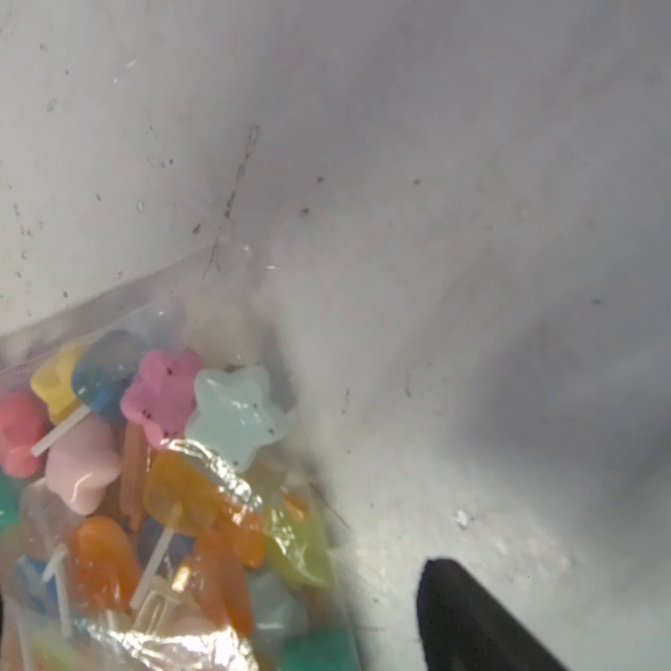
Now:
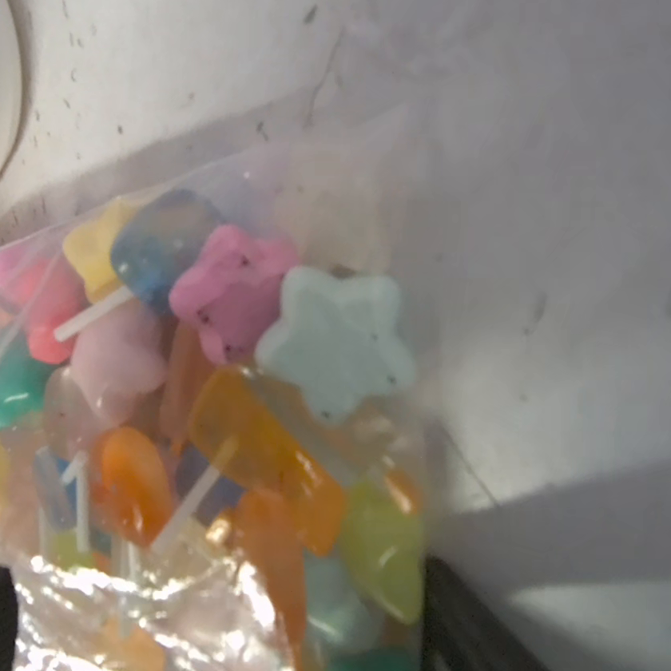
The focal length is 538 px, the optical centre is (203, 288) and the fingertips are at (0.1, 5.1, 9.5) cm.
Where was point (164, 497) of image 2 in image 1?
[132, 564]
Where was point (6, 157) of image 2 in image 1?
out of view
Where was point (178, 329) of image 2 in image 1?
[127, 430]
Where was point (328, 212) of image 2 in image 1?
[213, 332]
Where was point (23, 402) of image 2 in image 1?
out of view
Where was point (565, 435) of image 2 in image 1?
[374, 472]
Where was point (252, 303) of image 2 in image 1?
[178, 399]
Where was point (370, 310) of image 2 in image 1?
[251, 389]
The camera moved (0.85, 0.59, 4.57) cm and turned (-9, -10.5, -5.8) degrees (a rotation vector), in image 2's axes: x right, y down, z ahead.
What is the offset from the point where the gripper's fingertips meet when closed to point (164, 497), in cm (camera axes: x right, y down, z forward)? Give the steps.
Match in image 1: (132, 564)
Lens distortion: small, but non-square pixels can throw off triangulation
Depth by eye: about 10.1 cm
Right of the camera: about -0.7 cm
Down from the camera: about 3.7 cm
Offset = (right, down, depth) - fingertips = (-0.7, 3.7, 10.1) - (0.1, 5.1, 9.5) = (-0.8, -1.4, 0.6) cm
Between the fingers? maybe
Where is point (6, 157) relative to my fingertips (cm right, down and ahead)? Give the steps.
Match in image 1: out of view, so can't triangulate
Depth by eye: about 15.7 cm
Right of the camera: about -5.7 cm
Down from the camera: about -3.6 cm
Offset = (right, down, depth) - fingertips = (-5.7, -3.6, 15.7) - (0.1, 5.1, 9.5) = (-5.8, -8.7, 6.2) cm
Between the fingers? no
